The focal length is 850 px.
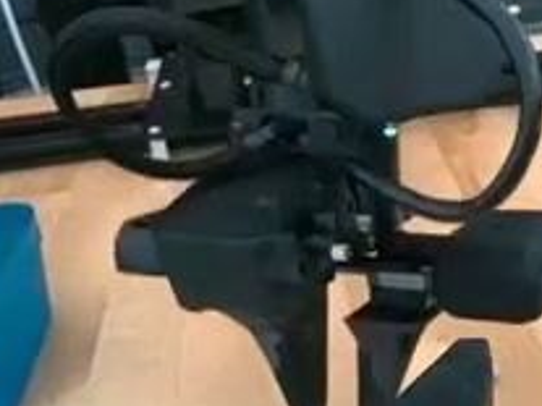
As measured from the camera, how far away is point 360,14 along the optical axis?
9.58 inches

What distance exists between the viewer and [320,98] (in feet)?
0.820

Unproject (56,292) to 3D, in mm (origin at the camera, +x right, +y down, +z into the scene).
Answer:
(-127, 55, 562)

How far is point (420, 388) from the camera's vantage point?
0.085 meters

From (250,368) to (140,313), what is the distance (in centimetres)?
9.4

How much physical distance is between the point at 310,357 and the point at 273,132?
10.0cm

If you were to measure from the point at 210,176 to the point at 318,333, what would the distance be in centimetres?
8.6

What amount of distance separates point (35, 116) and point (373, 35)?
59.0 cm

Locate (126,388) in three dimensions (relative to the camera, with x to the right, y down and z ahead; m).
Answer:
(-0.071, 0.096, 0.462)

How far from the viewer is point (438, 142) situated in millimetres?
676

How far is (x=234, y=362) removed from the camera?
1.521 feet

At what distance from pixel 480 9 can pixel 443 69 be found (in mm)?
20

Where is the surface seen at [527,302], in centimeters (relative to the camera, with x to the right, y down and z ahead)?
(8.9, 3.5, 28.4)

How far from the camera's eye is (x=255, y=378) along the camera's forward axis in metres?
0.449

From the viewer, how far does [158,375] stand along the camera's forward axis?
46.6 cm

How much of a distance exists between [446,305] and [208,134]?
0.445m

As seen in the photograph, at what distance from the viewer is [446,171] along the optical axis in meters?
0.626

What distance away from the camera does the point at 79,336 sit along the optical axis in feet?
1.681
